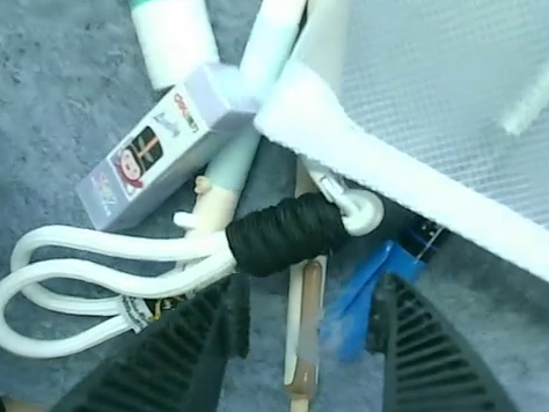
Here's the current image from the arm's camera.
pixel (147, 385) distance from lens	9 cm.
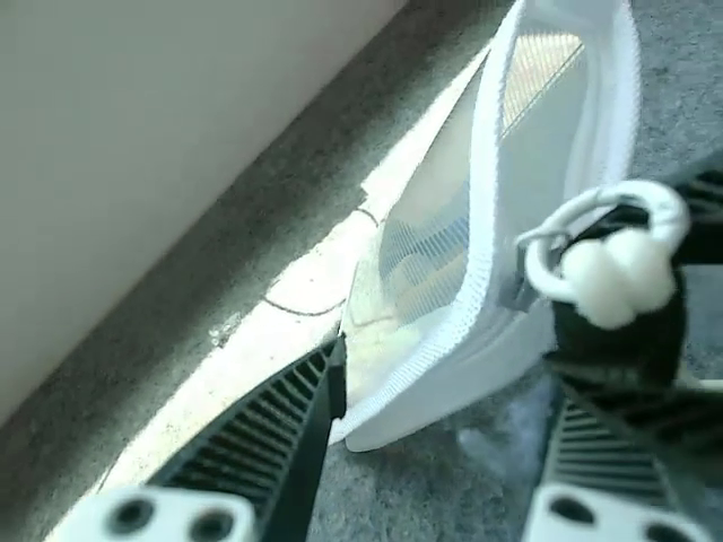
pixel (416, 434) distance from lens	27 cm.
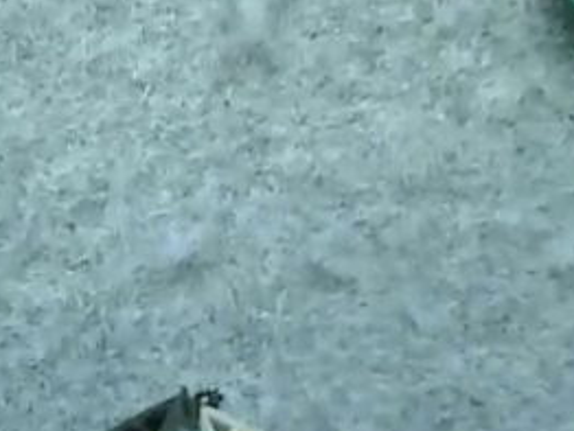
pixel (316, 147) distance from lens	16 cm.
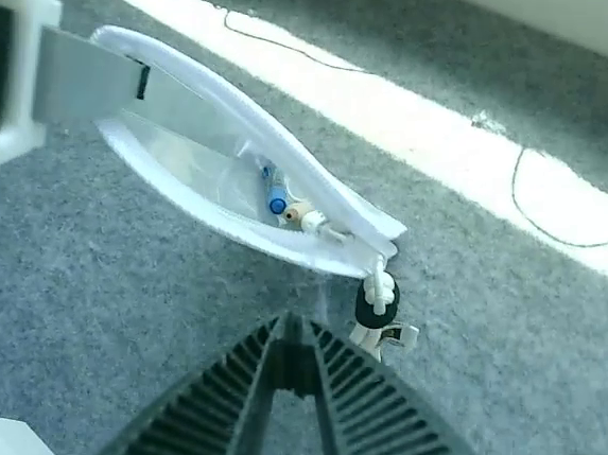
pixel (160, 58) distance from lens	16 cm.
